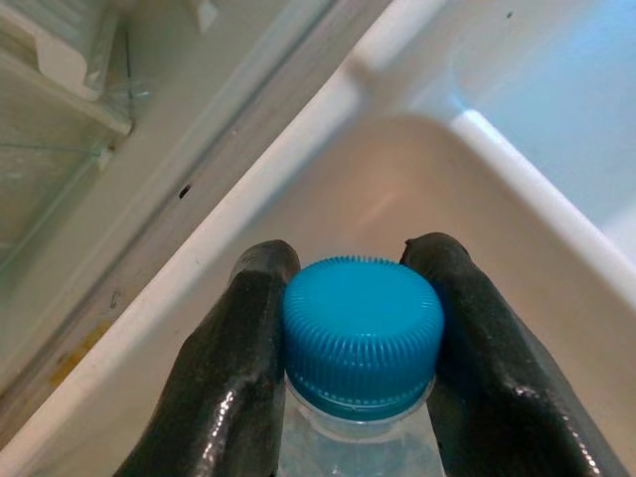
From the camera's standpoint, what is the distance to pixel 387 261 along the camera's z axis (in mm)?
81

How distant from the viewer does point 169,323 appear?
127 millimetres

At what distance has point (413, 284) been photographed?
75 millimetres

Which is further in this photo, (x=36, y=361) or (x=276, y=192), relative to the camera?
(x=36, y=361)

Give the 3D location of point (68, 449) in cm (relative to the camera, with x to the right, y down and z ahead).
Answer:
(-9.7, 8.4, 15.6)

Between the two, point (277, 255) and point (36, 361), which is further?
point (36, 361)

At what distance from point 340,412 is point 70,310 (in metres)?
0.261

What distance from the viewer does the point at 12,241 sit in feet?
1.103

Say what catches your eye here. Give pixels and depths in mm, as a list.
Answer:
- bottle (360, 397): 66 mm
- blue cap (362, 333): 65 mm

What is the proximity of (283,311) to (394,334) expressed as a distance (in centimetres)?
2.0

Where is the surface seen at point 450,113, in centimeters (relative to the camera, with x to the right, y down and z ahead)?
(3.3, -3.0, 9.9)

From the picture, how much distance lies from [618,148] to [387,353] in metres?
0.137

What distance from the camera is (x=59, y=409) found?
140 mm

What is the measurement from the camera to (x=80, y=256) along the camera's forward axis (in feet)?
0.892

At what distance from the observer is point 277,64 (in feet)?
0.670

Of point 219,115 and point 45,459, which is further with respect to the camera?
point 219,115

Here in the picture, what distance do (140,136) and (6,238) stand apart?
0.567 ft

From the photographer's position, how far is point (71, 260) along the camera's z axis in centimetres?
27.9
